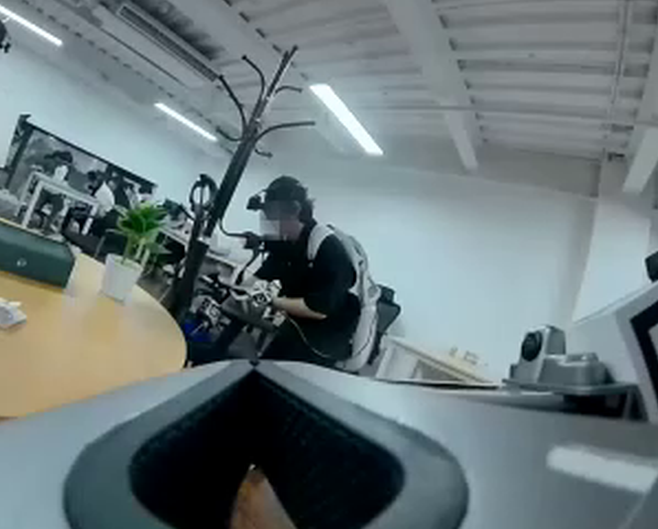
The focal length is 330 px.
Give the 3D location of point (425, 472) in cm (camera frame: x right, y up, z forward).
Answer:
(2.3, -4.6, 7.1)

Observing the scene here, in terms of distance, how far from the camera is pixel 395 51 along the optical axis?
263.0 cm

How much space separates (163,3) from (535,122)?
400.0 centimetres

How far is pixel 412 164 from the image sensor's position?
4.123m

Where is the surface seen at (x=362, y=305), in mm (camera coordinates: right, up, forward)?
(153, -188, 1588)

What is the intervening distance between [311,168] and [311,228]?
3399 mm

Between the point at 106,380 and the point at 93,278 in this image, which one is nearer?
the point at 106,380

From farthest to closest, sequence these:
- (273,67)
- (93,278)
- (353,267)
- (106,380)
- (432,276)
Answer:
1. (432,276)
2. (273,67)
3. (353,267)
4. (93,278)
5. (106,380)

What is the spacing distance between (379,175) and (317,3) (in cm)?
236.2

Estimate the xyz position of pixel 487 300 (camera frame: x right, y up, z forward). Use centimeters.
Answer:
(166.1, -40.6, 354.7)

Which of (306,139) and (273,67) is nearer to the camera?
(273,67)

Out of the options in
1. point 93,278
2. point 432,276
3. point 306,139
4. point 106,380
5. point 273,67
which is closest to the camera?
point 106,380

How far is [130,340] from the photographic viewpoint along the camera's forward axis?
0.640 metres

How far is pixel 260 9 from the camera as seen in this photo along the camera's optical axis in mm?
2430

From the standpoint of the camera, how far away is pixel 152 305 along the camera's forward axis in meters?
0.925

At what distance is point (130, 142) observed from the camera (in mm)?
4540

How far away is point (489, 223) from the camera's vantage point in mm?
3659

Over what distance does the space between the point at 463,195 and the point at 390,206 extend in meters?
0.863

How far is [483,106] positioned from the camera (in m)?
2.997

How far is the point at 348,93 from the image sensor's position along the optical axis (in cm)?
355.6

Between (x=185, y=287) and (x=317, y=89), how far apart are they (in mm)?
2133

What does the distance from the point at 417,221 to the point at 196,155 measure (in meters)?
3.734

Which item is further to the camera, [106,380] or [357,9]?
[357,9]
